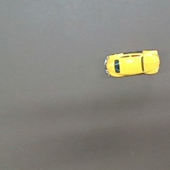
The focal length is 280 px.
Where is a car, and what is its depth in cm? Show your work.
Location: (132, 63)
Endpoints: (104, 66), (159, 61)
Apparent size = √((159 - 104)² + (66 - 61)²) = 55 px
Physical size ≈ 10.9 cm
Depth = focal length · physical size / apparent size = 280 · 10.9 / 55 = 55.5 cm
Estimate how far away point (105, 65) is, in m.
0.571
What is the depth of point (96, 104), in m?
0.589
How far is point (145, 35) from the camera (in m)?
0.565
